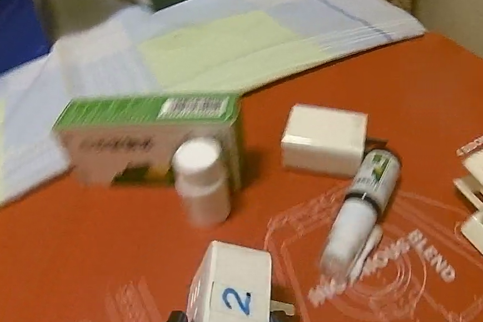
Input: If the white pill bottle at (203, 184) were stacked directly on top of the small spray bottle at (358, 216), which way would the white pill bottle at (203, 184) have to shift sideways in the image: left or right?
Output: right
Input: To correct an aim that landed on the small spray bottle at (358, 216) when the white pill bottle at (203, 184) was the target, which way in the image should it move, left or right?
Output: left
